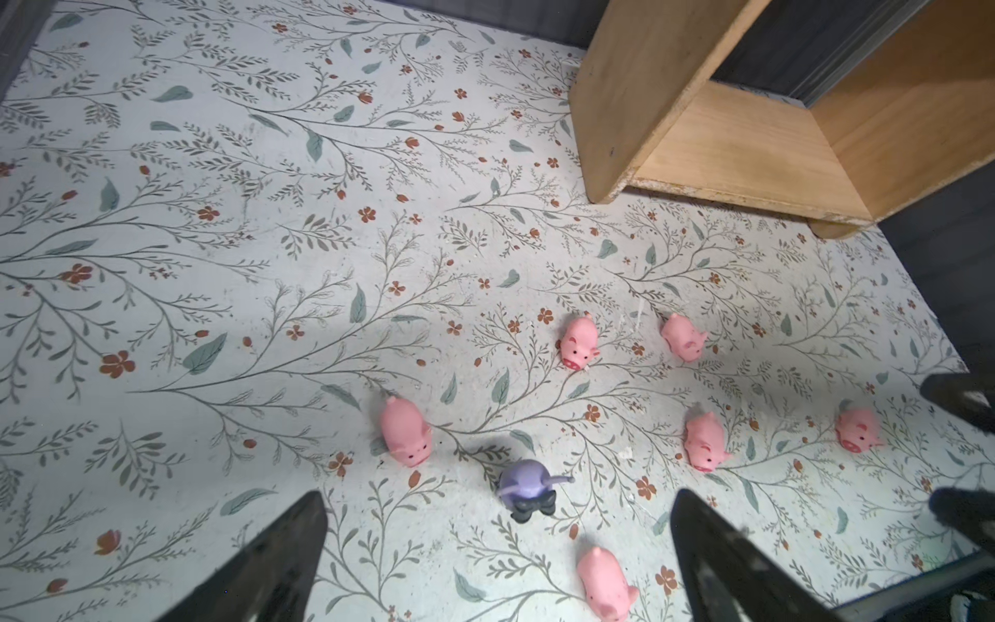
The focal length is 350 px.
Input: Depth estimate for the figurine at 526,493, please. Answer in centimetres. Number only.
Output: 23.3
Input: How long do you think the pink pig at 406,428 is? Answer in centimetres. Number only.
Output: 4.7
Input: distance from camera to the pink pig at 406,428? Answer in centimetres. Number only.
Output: 25.1
